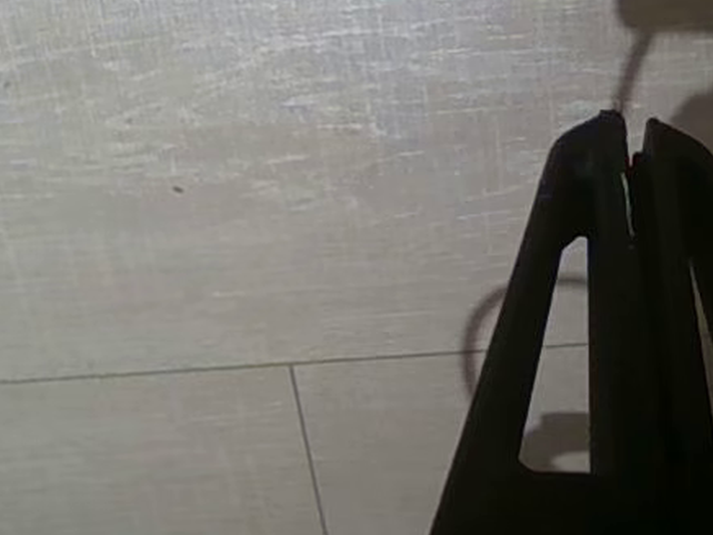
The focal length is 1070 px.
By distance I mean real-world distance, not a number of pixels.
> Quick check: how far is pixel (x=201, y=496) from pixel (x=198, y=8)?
roughly 24.6 centimetres
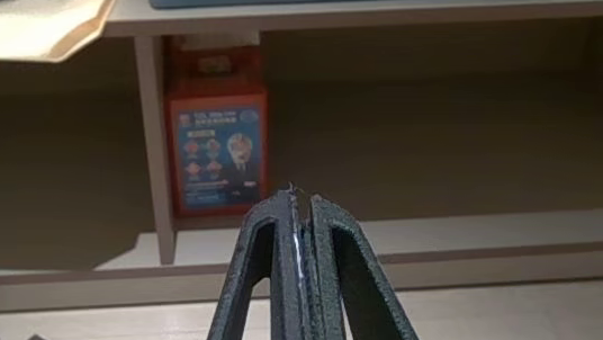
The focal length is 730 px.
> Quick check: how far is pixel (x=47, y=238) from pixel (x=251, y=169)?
roughly 30.5 centimetres
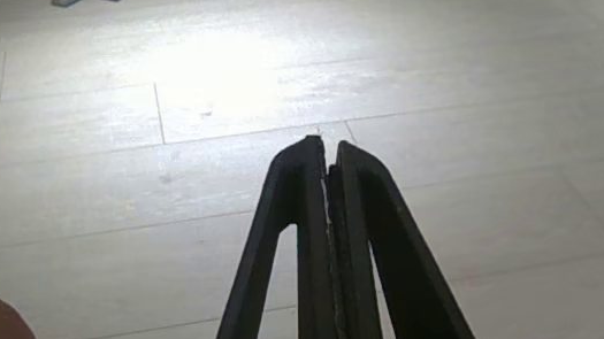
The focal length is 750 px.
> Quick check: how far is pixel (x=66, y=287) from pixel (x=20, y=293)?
roughly 6.0 centimetres
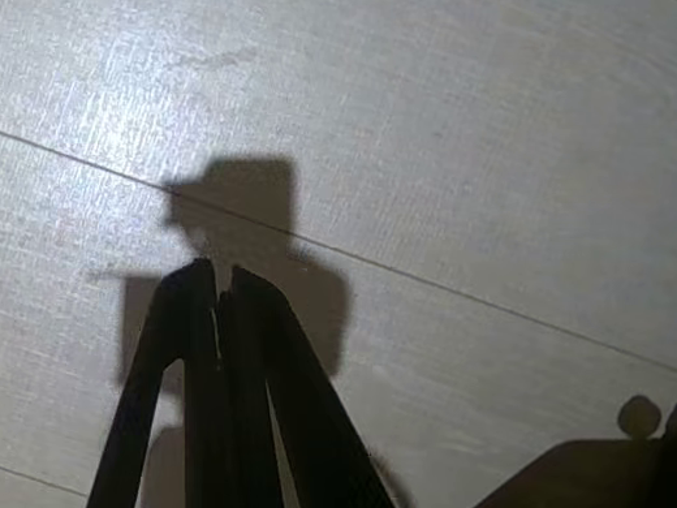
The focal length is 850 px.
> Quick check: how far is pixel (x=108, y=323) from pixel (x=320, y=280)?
roughly 13.0 centimetres
